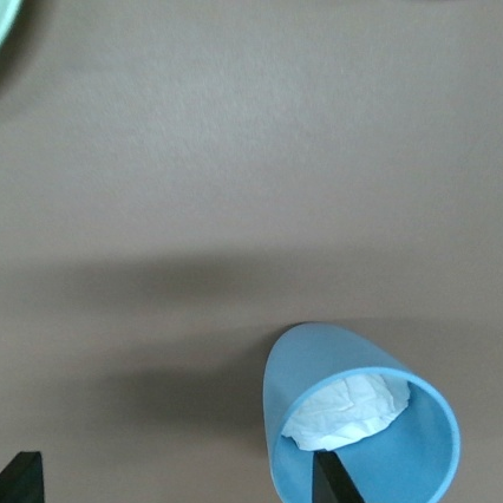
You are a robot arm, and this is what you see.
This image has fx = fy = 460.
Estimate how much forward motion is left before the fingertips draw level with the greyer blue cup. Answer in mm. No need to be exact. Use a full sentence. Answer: The remaining forward travel before the fingers are even with the greyer blue cup is 49 millimeters.
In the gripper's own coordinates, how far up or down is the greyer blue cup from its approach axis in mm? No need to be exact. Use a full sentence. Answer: In the tool frame, the up-or-down offset from the tool line to the greyer blue cup is 27 millimeters down.
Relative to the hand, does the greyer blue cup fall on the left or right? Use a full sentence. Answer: Measured against the claw, the greyer blue cup lies right.
